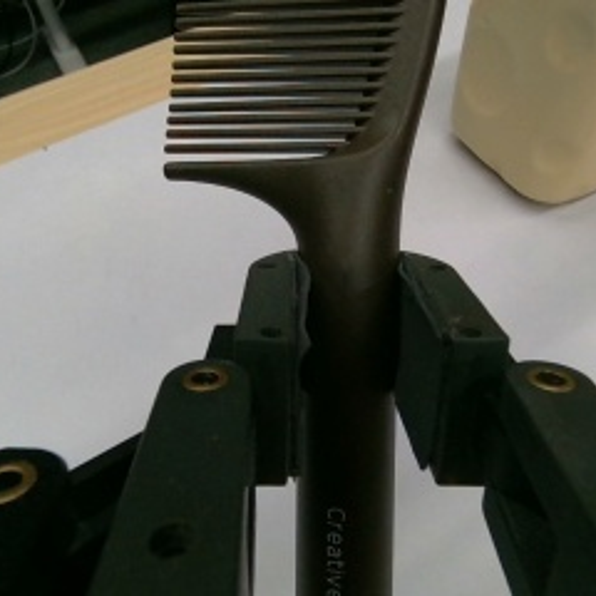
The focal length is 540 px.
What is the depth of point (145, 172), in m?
0.280
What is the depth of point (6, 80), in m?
1.463
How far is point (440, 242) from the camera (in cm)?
24.4
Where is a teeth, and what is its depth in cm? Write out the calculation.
Location: (281, 63)
Edges: (172, 78), (381, 78)
Size in pixels = 381 - 172 = 209 px
Real size: about 3.9 cm
Depth = focal length * real size / size in pixels = 540 * 3.9 / 209 = 10.1 cm
